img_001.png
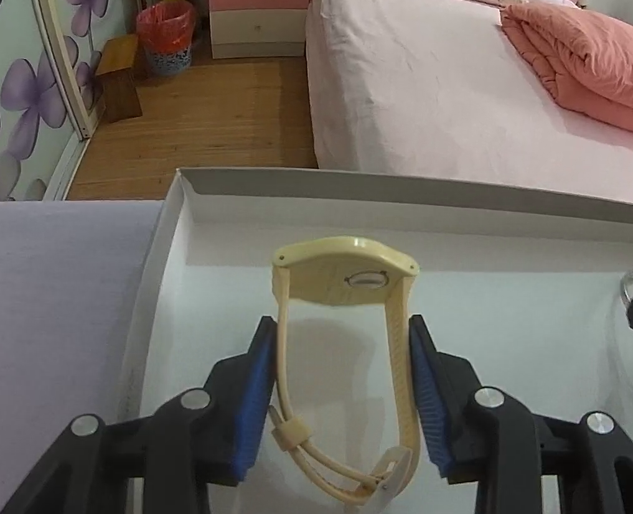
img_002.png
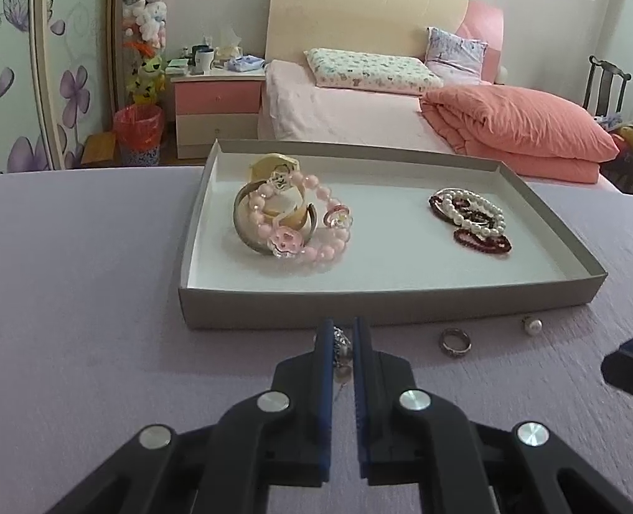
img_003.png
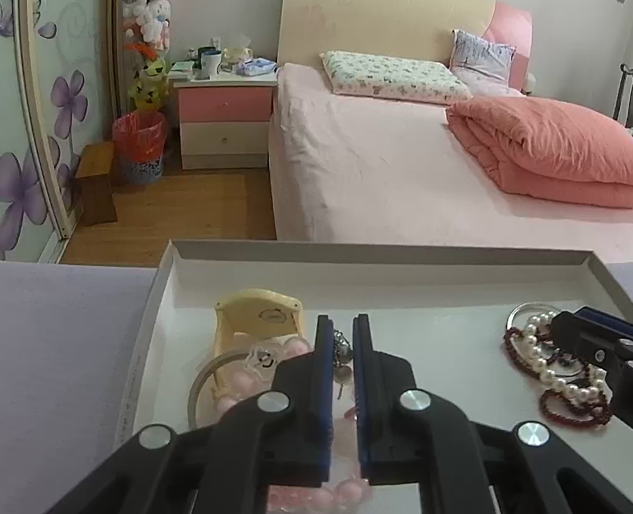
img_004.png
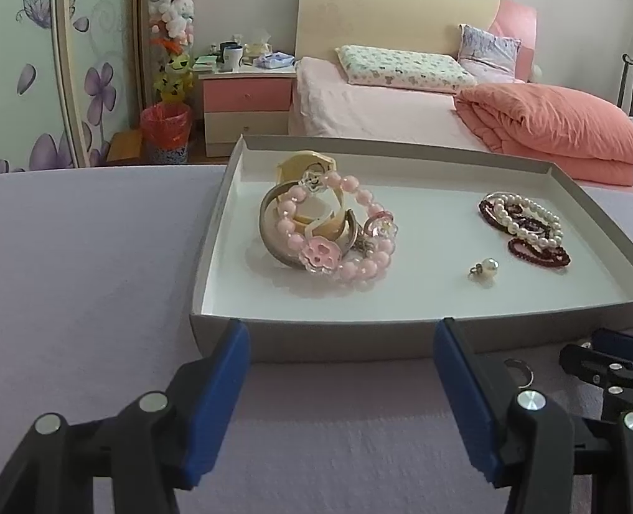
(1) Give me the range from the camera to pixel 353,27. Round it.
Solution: ~70 inches.
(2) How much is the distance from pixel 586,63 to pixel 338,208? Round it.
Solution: ~118 inches.
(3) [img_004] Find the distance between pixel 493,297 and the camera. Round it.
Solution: ~9 inches.
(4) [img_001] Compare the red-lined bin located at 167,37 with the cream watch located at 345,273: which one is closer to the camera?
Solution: The cream watch.
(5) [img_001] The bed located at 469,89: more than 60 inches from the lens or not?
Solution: No.
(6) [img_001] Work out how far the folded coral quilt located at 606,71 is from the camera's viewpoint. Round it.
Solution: ~27 inches.
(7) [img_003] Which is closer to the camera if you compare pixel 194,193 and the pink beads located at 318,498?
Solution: The pink beads located at 318,498.
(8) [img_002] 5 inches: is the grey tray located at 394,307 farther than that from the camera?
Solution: Yes.
